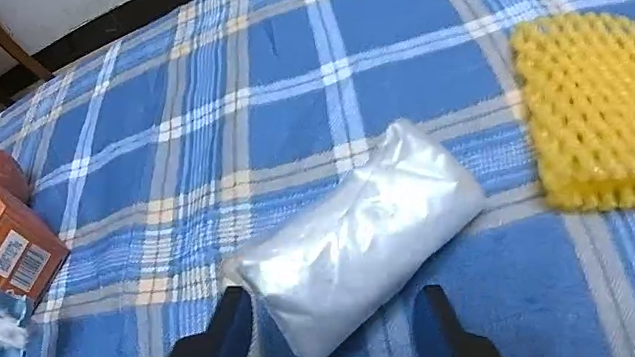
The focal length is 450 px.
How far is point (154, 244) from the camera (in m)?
0.18
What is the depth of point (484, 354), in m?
0.08
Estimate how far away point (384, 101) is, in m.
0.17
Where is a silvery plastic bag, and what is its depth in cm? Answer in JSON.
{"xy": [357, 242], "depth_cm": 11.8}
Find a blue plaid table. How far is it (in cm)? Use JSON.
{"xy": [586, 334], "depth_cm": 10.6}
